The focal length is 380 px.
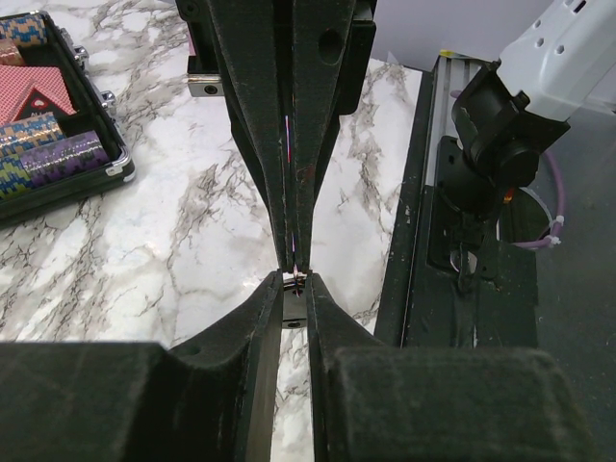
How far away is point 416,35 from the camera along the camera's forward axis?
0.588m

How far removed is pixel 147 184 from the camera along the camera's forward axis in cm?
39.2

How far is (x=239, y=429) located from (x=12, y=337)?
0.322 m

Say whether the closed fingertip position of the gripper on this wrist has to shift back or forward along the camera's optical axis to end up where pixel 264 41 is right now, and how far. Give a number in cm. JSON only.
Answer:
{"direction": "back", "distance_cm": 3.6}

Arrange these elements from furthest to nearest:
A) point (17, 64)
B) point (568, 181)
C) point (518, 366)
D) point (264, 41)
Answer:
1. point (568, 181)
2. point (17, 64)
3. point (264, 41)
4. point (518, 366)

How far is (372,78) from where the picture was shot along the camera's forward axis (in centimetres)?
54.9

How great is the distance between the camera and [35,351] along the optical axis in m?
0.034

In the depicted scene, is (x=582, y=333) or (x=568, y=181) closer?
(x=582, y=333)

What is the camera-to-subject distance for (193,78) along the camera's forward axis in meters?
0.166

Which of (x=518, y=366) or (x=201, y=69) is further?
(x=201, y=69)

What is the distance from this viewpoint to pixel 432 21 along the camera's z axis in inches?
22.34

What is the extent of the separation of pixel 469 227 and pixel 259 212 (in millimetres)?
223

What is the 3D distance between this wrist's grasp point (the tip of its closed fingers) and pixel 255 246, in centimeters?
22.3

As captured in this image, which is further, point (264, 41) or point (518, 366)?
point (264, 41)

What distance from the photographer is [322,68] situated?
117 mm

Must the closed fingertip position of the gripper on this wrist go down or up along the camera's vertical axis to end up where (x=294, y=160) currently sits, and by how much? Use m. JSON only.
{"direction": "up", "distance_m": 0.044}

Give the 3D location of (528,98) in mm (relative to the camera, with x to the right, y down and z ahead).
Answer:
(168, -105, 286)

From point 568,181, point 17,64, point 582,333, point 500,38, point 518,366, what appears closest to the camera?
point 518,366

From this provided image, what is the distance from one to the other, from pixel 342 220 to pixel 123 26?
17.55 inches

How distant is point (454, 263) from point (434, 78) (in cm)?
34.0

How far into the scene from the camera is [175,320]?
317 mm

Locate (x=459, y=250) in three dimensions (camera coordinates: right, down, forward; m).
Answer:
(0.153, 0.016, 0.387)

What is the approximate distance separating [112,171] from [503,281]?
0.399m

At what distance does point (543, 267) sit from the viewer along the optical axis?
394mm

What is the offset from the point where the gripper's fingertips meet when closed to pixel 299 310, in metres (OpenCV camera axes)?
(0.002, 0.013, 0.011)

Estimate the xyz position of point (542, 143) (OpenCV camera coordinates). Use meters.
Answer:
(0.196, -0.078, 0.316)

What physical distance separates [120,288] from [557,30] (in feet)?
1.303
